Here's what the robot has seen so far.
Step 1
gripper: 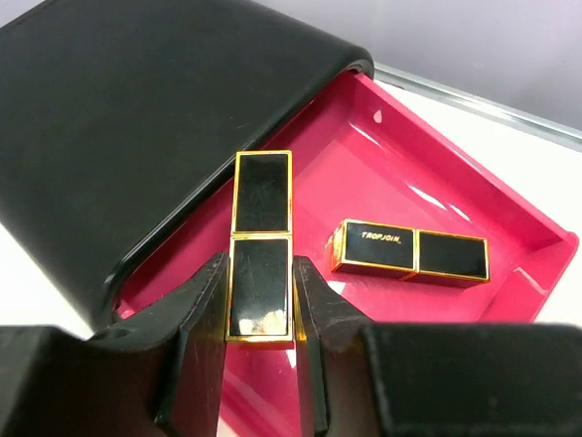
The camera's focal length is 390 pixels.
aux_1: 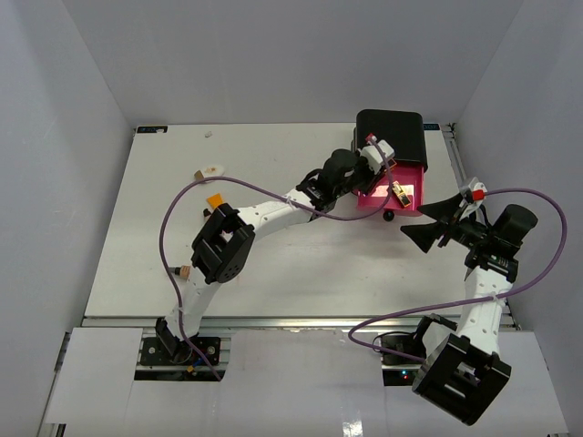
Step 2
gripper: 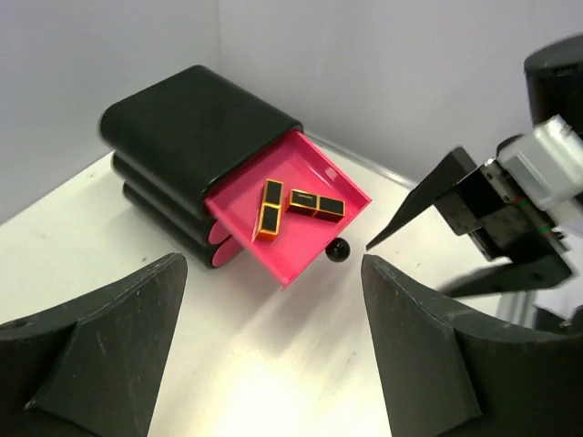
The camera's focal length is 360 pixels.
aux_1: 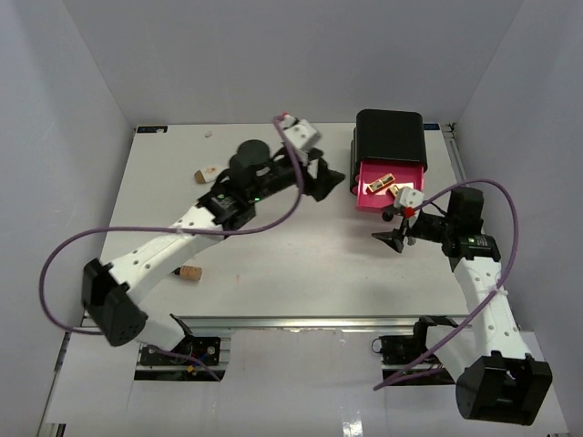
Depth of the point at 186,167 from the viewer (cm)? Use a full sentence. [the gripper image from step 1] Looking through the camera, the point at 186,167 is about 16.2 centimetres away.
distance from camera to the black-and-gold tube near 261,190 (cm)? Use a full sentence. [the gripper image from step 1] The estimated depth of the black-and-gold tube near 261,190 from the camera is 14.7 centimetres.
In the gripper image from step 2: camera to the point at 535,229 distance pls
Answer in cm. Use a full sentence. The scene depth at the point at 535,229 is 24.1 centimetres.
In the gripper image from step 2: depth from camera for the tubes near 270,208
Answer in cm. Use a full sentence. Along the camera's viewing axis, the tubes near 270,208 are 43.2 centimetres out.
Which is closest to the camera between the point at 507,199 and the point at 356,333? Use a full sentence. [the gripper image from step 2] Of the point at 507,199 and the point at 356,333, the shallower in depth is the point at 507,199.
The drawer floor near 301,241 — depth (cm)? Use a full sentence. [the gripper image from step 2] The camera is separated from the drawer floor near 301,241 by 44.5 centimetres.
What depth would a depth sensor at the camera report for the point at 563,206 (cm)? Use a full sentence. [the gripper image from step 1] The distance between the lens and the point at 563,206 is 34.2 centimetres.
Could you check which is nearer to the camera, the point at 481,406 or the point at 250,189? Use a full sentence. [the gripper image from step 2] Of the point at 481,406 and the point at 250,189, nearest the camera position is the point at 481,406.
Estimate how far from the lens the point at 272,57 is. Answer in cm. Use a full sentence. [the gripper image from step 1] The camera's distance to the point at 272,57 comes out to 19.3 centimetres.
